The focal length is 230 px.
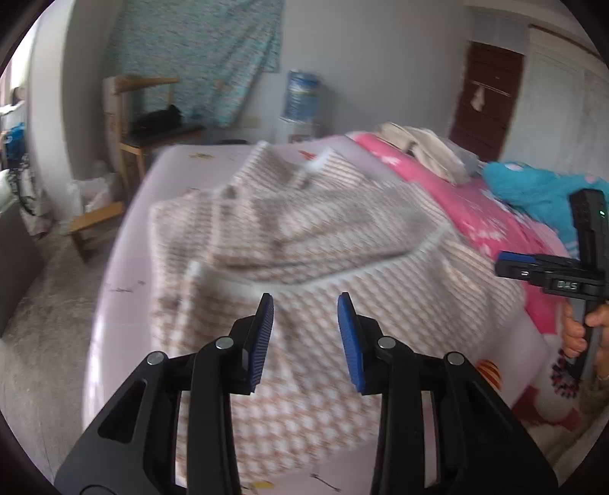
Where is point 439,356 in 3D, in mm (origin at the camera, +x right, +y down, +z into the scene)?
(124, 106, 175)

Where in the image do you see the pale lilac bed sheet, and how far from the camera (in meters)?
(122, 274), 0.217 meters

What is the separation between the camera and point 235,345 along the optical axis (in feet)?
0.25

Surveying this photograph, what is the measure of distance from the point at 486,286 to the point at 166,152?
0.75 meters

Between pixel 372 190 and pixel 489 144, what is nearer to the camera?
pixel 372 190

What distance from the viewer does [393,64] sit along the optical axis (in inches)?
64.15

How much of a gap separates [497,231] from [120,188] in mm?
1777

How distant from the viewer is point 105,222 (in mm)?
721

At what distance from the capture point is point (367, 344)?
0.08 m

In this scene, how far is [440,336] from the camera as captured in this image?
7.57 inches

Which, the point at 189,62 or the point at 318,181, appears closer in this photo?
the point at 318,181

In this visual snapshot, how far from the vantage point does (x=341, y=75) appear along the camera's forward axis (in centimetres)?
159.5

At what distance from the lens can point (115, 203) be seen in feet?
2.56

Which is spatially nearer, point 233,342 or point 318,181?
point 233,342

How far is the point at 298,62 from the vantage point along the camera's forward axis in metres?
1.42

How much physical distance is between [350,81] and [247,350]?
85.40 inches

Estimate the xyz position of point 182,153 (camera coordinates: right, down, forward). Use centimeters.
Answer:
(-31.8, -23.0, 50.9)

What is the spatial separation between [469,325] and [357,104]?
6.966ft
